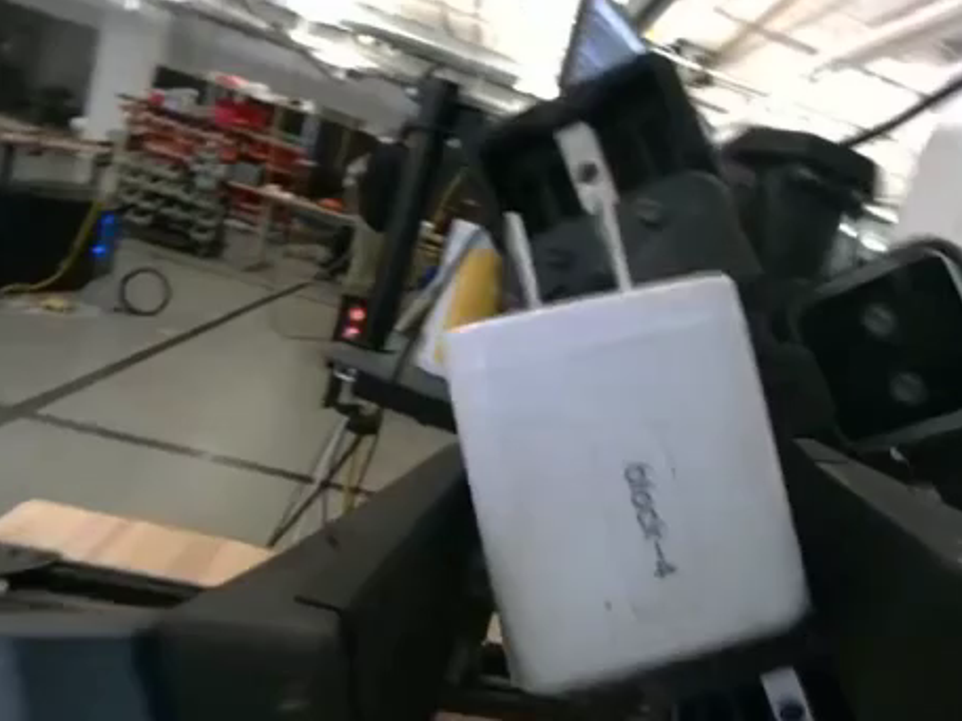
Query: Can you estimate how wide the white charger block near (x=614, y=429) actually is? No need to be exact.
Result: roughly 39 mm
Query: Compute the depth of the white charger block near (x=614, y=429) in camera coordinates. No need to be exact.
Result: roughly 88 mm
